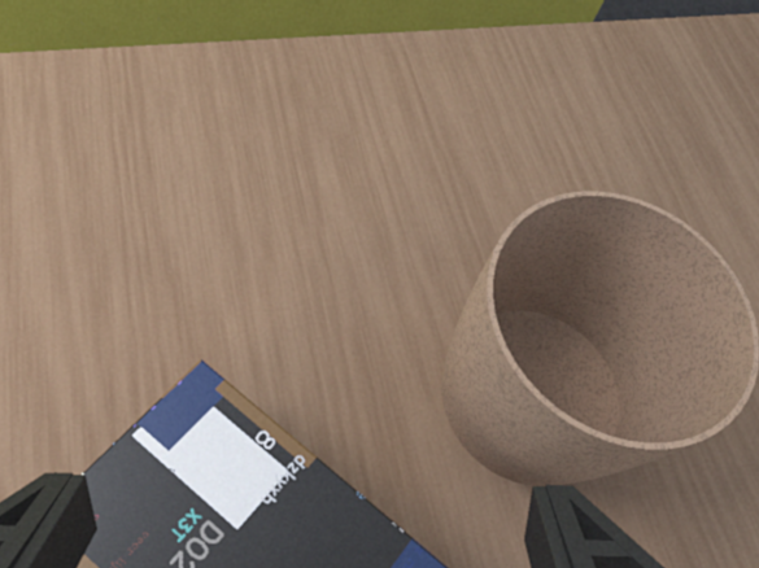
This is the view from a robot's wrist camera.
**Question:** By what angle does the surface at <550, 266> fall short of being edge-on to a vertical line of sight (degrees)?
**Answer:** Around 4 deg.

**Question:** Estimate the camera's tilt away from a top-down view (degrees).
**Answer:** Around 30 deg.

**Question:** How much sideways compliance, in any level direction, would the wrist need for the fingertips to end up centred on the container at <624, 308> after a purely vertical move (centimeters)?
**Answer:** Around 11.5 centimeters.

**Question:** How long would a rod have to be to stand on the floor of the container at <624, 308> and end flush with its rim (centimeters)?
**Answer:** Around 7.6 centimeters.

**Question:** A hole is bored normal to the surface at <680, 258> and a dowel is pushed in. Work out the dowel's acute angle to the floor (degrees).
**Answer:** Around 1 deg.

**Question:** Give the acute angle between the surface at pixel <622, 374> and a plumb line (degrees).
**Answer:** Around 8 deg.

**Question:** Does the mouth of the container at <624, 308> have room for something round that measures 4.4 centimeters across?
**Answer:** Yes.

